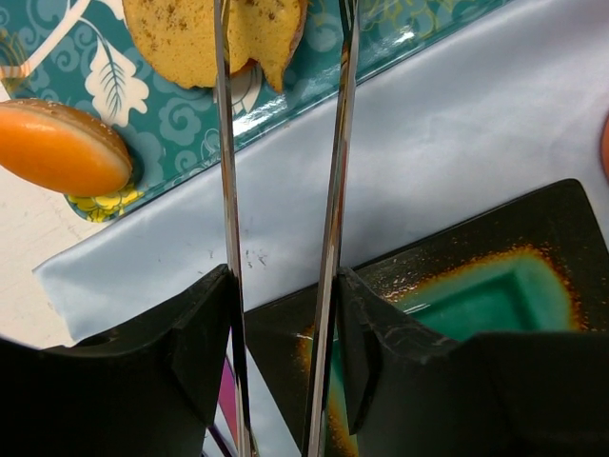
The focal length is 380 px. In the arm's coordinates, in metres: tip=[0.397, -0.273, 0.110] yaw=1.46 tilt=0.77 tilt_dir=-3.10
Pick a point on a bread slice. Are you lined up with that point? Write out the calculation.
Bread slice: pixel (172, 30)
Spot straight below the gripper: (310, 241)
Offset right in the image ≈ -0.072 m
Offset up in the image ≈ 0.119 m
Image right, in the arm's axes = (cos(yaw), sin(yaw)) = (cos(1.46), sin(1.46)) = (0.111, 0.994)
Image up, in the arm's axes = (-sin(yaw), cos(yaw)) = (-0.994, 0.111)
Move = offset right · image right + offset up · image up = -0.072 · (0.111, 0.994) + 0.119 · (-0.994, 0.111) = (-0.126, -0.058) m
Goal = tip + move = (0.397, -0.273) + (-0.126, -0.058) = (0.271, -0.331) m
Length of the move = √((-0.126)² + (-0.058)²) = 0.139 m
Lined up (within 0.02 m)? 0.139 ≥ 0.02, so no
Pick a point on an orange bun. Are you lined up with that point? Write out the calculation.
Orange bun: pixel (55, 147)
Spot straight below the gripper: (310, 241)
Offset right in the image ≈ -0.138 m
Offset up in the image ≈ 0.057 m
Image right, in the arm's axes = (cos(yaw), sin(yaw)) = (cos(1.46), sin(1.46)) = (0.111, 0.994)
Image up, in the arm's axes = (-sin(yaw), cos(yaw)) = (-0.994, 0.111)
Move = offset right · image right + offset up · image up = -0.138 · (0.111, 0.994) + 0.057 · (-0.994, 0.111) = (-0.072, -0.131) m
Goal = tip + move = (0.397, -0.273) + (-0.072, -0.131) = (0.325, -0.404) m
Length of the move = √((-0.072)² + (-0.131)²) = 0.149 m
Lined up (within 0.02 m)? 0.149 ≥ 0.02, so no
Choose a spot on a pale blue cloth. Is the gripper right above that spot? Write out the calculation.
Pale blue cloth: pixel (491, 116)
Spot straight below the gripper: (310, 241)
Offset right in the image ≈ 0.103 m
Offset up in the image ≈ 0.075 m
Image right, in the arm's axes = (cos(yaw), sin(yaw)) = (cos(1.46), sin(1.46)) = (0.111, 0.994)
Image up, in the arm's axes = (-sin(yaw), cos(yaw)) = (-0.994, 0.111)
Move = offset right · image right + offset up · image up = 0.103 · (0.111, 0.994) + 0.075 · (-0.994, 0.111) = (-0.063, 0.111) m
Goal = tip + move = (0.397, -0.273) + (-0.063, 0.111) = (0.334, -0.162) m
Length of the move = √((-0.063)² + 0.111²) = 0.128 m
Lined up (within 0.02 m)? 0.128 ≥ 0.02, so no
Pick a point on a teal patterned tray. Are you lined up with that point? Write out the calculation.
Teal patterned tray: pixel (72, 45)
Spot straight below the gripper: (310, 241)
Offset right in the image ≈ -0.158 m
Offset up in the image ≈ 0.127 m
Image right, in the arm's axes = (cos(yaw), sin(yaw)) = (cos(1.46), sin(1.46)) = (0.111, 0.994)
Image up, in the arm's axes = (-sin(yaw), cos(yaw)) = (-0.994, 0.111)
Move = offset right · image right + offset up · image up = -0.158 · (0.111, 0.994) + 0.127 · (-0.994, 0.111) = (-0.144, -0.143) m
Goal = tip + move = (0.397, -0.273) + (-0.144, -0.143) = (0.253, -0.416) m
Length of the move = √((-0.144)² + (-0.143)²) = 0.203 m
Lined up (within 0.02 m)? 0.203 ≥ 0.02, so no
